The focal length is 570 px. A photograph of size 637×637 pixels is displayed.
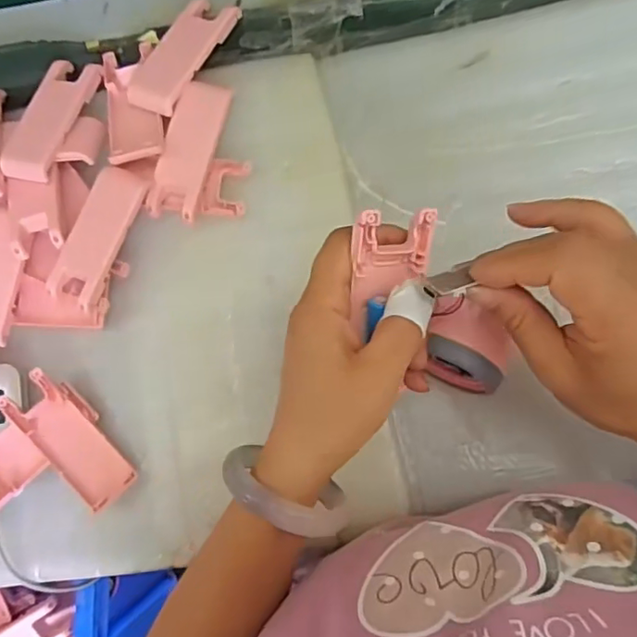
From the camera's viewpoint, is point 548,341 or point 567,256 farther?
point 548,341

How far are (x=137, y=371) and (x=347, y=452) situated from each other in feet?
0.65

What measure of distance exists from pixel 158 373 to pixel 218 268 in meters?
0.09

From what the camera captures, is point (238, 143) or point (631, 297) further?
point (238, 143)

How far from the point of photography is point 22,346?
1.359 feet

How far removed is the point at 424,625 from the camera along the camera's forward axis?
0.24m

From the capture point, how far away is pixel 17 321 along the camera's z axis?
417 mm

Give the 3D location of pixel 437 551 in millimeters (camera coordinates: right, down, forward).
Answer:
(60, 119, 281)

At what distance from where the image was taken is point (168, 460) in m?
0.39

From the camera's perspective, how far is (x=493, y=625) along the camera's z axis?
8.91 inches

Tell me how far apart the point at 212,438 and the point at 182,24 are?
307 mm

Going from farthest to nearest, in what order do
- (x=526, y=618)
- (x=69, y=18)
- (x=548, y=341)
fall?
(x=69, y=18), (x=548, y=341), (x=526, y=618)

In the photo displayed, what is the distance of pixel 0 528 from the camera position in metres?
0.39

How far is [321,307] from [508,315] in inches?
3.42

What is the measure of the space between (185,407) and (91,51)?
287 mm

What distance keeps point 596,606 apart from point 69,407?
340mm

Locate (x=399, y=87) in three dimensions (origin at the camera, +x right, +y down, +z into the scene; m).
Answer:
(0.057, -0.164, 0.423)

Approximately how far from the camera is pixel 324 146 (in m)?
0.42

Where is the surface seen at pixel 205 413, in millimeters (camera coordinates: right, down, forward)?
(-81, 69, 398)

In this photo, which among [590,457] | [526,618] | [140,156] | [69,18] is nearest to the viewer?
[526,618]

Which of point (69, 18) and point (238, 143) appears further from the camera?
point (69, 18)

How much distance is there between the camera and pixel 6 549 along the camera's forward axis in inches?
15.49

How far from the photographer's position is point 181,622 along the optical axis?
0.30 m
